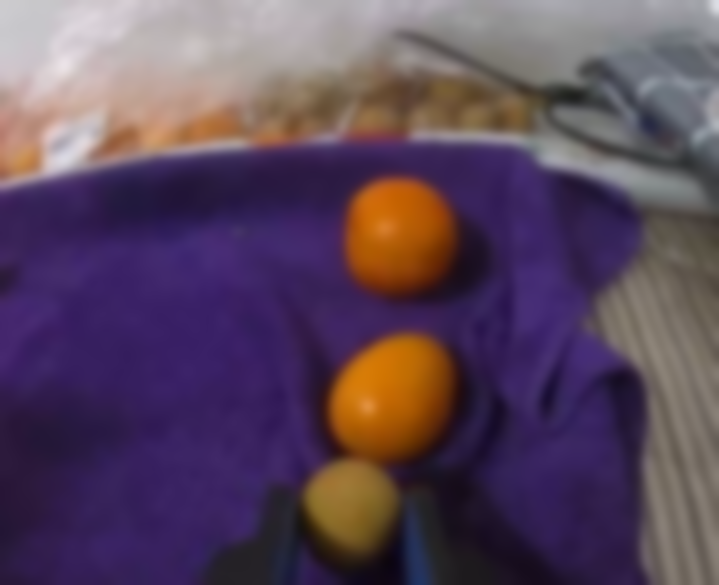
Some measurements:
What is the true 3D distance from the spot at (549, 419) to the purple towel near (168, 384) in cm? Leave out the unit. 12.3
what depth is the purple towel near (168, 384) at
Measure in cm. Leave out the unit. 17.3
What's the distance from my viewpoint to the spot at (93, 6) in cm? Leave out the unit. 30.3
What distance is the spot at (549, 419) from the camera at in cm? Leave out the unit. 12.2
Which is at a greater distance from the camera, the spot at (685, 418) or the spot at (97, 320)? spot at (97, 320)
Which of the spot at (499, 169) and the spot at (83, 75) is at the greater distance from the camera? spot at (83, 75)
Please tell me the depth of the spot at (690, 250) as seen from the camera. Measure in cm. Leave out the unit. 21.2
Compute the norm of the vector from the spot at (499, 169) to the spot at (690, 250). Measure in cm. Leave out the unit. 10.0
